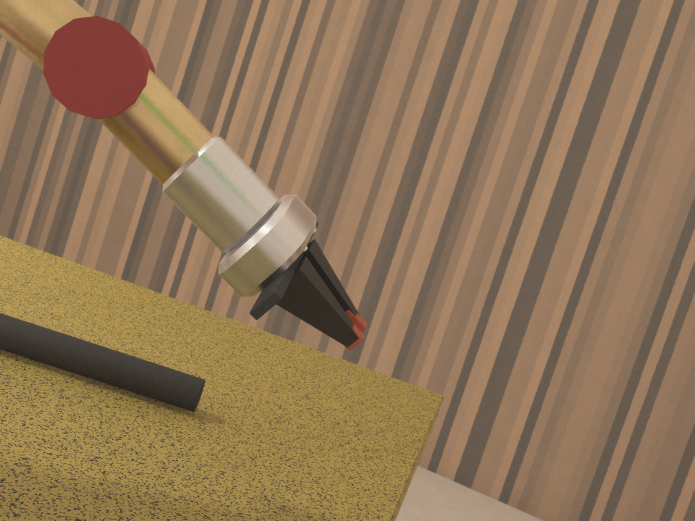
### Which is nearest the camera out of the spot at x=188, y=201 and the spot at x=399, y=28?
Out of the spot at x=188, y=201 and the spot at x=399, y=28, closest to the camera is the spot at x=188, y=201.

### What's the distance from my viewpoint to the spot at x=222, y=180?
The range from the camera to the spot at x=222, y=180 is 53 centimeters.

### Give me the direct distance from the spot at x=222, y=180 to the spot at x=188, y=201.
The 3D distance between the spot at x=222, y=180 and the spot at x=188, y=201 comes to 2 centimeters.

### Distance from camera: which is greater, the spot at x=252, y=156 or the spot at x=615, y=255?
When the spot at x=252, y=156 and the spot at x=615, y=255 are compared by camera distance, the farther is the spot at x=252, y=156.

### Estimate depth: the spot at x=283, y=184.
From the viewpoint of this photo, the spot at x=283, y=184 is 331 centimeters away.

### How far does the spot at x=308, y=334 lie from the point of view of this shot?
The camera is separated from the spot at x=308, y=334 by 325 centimeters.

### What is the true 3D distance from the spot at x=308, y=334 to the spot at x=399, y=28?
Between the spot at x=308, y=334 and the spot at x=399, y=28, the distance is 110 centimeters.

